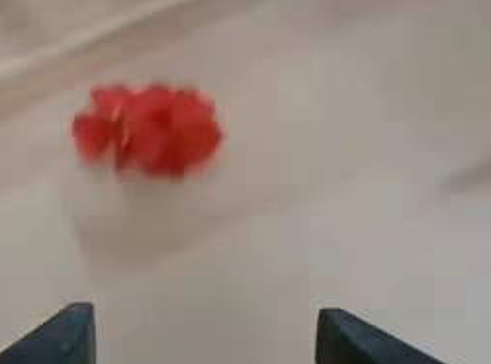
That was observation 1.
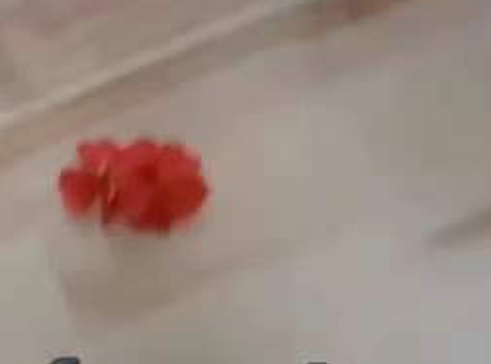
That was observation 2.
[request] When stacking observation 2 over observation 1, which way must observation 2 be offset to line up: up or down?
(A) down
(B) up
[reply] (B)
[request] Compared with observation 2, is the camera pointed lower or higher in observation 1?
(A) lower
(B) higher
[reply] (A)
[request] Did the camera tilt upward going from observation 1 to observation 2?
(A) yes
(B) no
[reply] (A)
